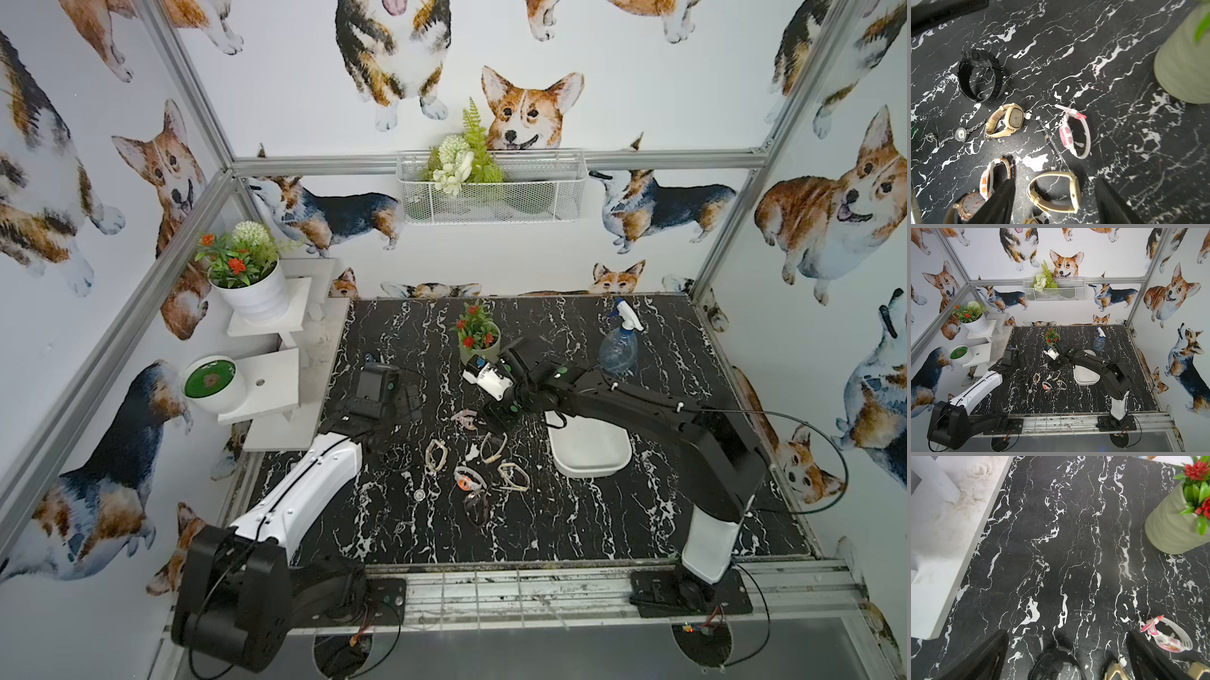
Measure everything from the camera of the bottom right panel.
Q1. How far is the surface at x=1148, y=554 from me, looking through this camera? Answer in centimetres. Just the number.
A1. 24

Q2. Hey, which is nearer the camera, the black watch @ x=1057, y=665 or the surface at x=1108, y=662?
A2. black watch @ x=1057, y=665

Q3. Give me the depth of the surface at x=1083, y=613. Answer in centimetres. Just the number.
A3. 21

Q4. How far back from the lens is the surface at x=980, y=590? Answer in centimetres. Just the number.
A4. 22

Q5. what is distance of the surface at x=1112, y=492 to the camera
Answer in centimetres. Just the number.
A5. 29

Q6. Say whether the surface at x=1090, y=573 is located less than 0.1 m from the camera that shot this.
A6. no

